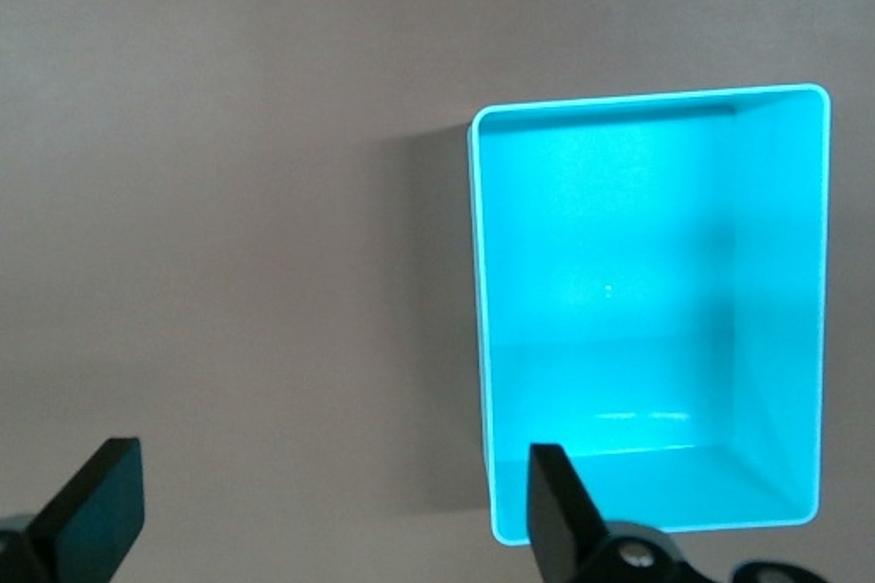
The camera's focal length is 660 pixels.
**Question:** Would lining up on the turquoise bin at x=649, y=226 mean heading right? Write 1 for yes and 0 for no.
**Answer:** 1

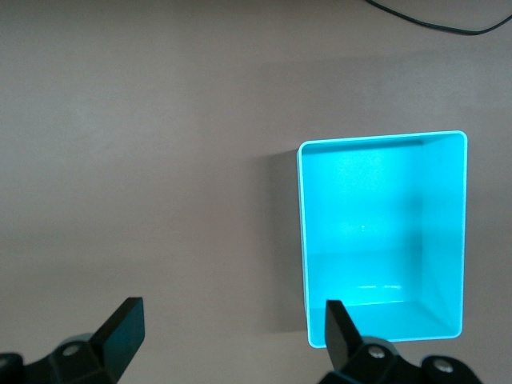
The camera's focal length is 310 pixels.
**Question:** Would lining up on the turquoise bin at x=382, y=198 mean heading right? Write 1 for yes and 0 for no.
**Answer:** 1

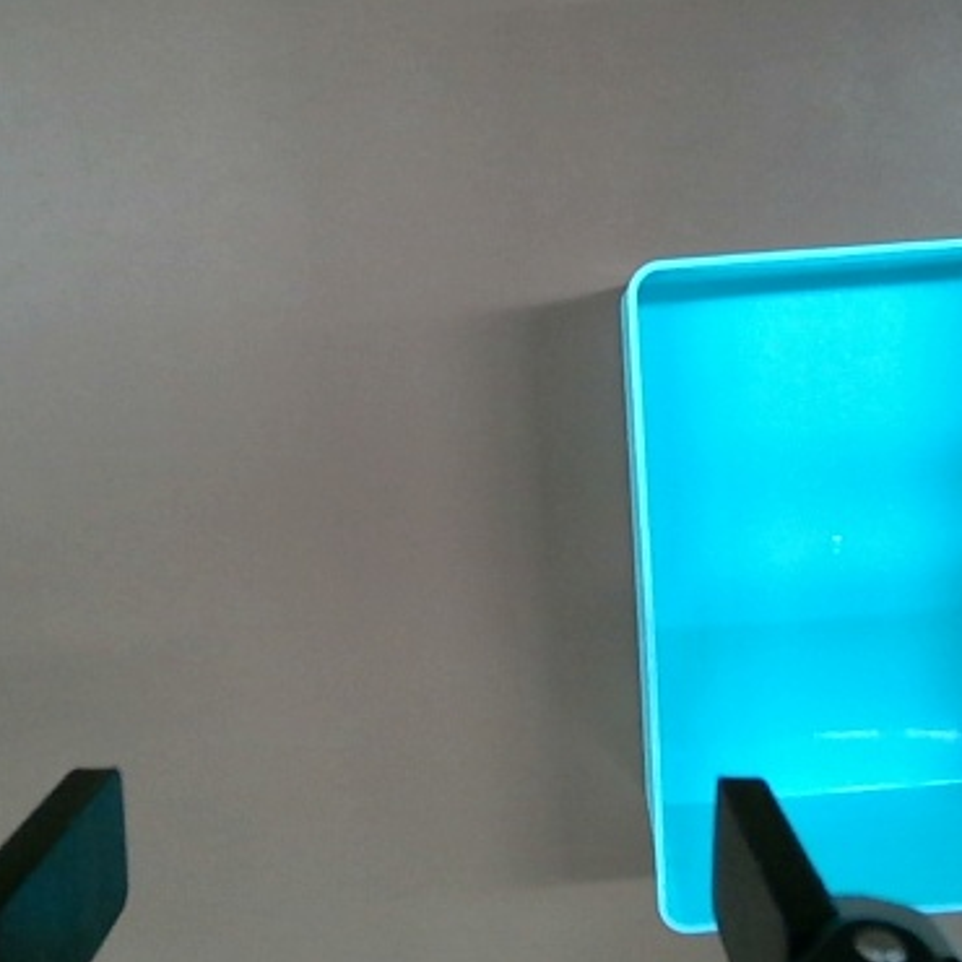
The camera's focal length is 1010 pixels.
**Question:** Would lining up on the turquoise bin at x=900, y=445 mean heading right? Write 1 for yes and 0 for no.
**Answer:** 1

